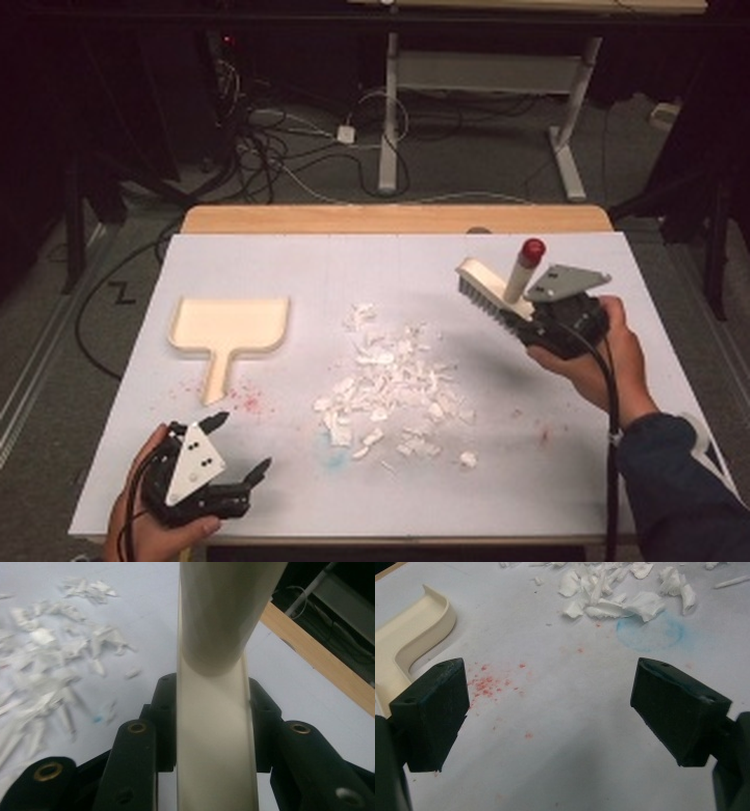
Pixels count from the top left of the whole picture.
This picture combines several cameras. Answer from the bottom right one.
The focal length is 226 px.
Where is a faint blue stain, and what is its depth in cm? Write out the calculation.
Location: (645, 632)
Endpoints: (618, 637), (684, 627)
Size in pixels = √((684 − 618)² + (637 − 627)²) = 67 px
Actual size ≈ 4.5 cm
Depth = focal length × actual size / size in pixels = 226 × 4.5 / 67 = 15.2 cm
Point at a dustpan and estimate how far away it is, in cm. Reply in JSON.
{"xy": [381, 649], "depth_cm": 23.1}
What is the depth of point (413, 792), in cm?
13.4
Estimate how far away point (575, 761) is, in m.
0.12
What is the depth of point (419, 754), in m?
0.07
